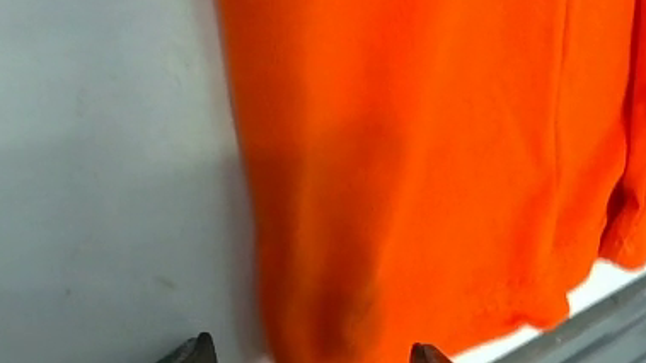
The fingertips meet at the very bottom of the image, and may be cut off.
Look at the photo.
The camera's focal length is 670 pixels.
- fingers to the shirt at pixel (440, 118) forward along the gripper's axis (cm): 5.2
- the shirt at pixel (440, 118) side relative to gripper (left/right): right
